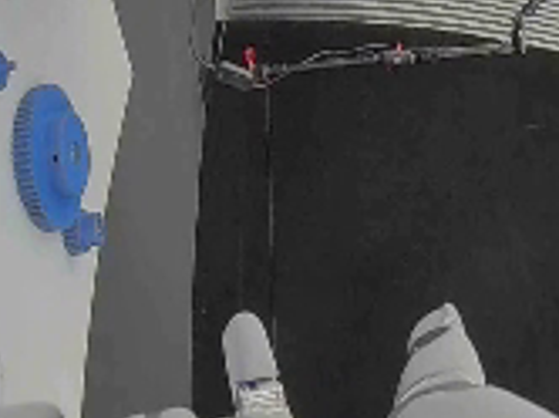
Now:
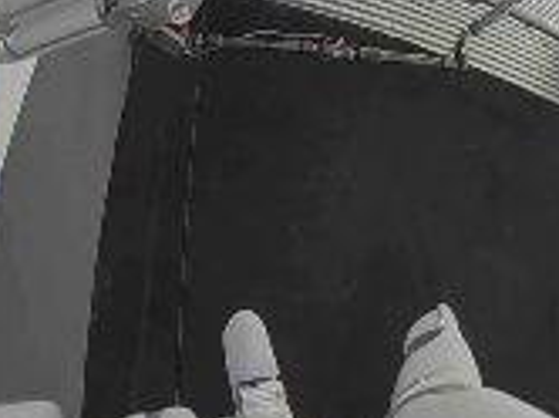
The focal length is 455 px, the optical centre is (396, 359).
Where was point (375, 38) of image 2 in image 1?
[432, 37]
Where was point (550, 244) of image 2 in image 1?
out of view
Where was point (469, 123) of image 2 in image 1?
[537, 104]
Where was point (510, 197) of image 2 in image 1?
out of view
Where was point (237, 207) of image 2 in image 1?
[319, 222]
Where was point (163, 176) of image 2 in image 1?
[246, 204]
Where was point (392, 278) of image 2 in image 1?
[476, 269]
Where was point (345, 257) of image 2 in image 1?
[428, 255]
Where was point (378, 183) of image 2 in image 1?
[454, 178]
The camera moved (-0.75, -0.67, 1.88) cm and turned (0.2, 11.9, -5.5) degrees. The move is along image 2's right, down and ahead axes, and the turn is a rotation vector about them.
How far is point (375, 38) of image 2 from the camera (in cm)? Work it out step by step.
Match in image 1: (432, 37)
Lens distortion: too large to triangulate
Depth: about 106.0 cm
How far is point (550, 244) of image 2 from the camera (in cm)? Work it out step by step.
Match in image 1: out of view, so can't triangulate
Depth: about 126.1 cm
